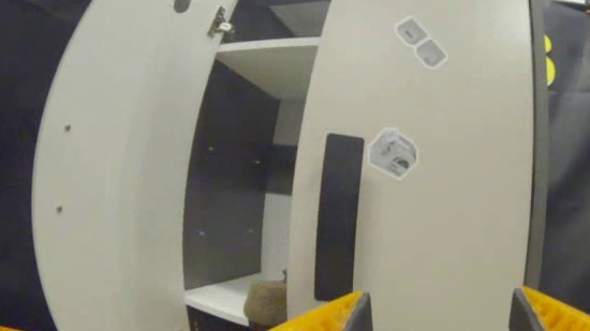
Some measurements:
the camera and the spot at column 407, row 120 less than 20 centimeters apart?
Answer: Nope
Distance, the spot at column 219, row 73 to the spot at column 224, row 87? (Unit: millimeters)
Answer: 32 millimeters
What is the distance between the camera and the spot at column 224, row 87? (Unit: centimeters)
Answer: 60.4 centimeters
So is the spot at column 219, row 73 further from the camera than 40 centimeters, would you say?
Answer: Yep
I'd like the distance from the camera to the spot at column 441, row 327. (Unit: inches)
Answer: 12.4 inches
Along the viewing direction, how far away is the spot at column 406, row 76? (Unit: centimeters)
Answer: 35.1 centimeters
